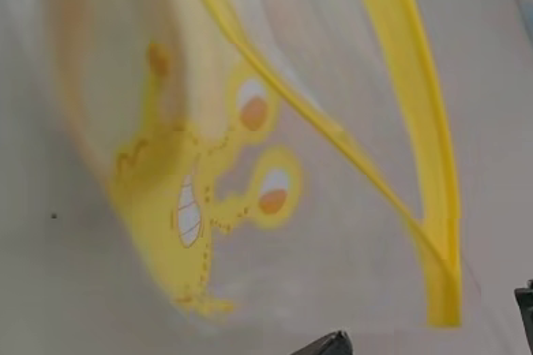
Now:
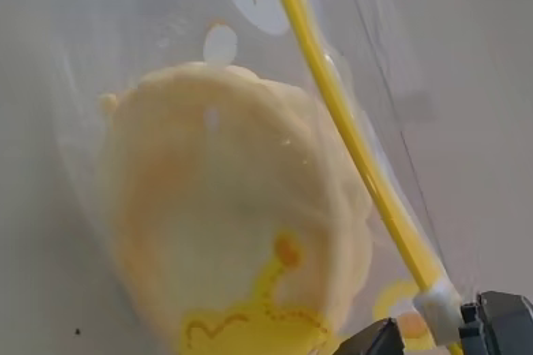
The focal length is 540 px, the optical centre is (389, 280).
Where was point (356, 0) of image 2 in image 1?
out of view
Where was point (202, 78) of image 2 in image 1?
out of view
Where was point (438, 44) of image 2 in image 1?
out of view
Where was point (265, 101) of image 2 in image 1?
out of view
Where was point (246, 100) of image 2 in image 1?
out of view
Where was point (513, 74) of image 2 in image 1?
out of view
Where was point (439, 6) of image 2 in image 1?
out of view
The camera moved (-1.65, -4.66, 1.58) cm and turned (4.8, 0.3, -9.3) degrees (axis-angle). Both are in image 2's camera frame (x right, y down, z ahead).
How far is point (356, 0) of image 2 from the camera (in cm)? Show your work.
Match in image 1: out of view, so can't triangulate
Depth ~ 29.4 cm
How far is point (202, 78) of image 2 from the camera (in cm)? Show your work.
Match in image 1: out of view, so can't triangulate
Depth ~ 13.1 cm
